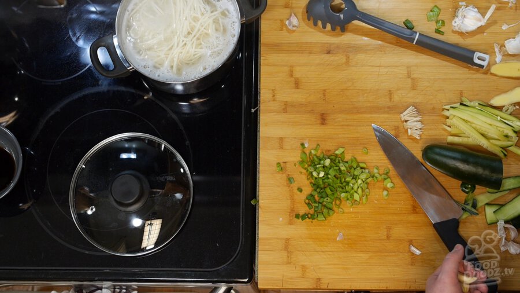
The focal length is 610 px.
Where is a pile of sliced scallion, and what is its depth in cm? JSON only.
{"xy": [337, 182], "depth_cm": 98.0}
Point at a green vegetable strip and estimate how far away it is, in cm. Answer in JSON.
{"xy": [474, 143], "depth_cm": 98.7}
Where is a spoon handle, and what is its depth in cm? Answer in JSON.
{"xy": [426, 41], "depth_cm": 98.8}
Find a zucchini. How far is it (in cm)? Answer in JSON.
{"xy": [465, 165], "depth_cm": 95.4}
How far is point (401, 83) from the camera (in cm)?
101.0
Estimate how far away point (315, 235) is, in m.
0.969
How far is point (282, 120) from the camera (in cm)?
100.2
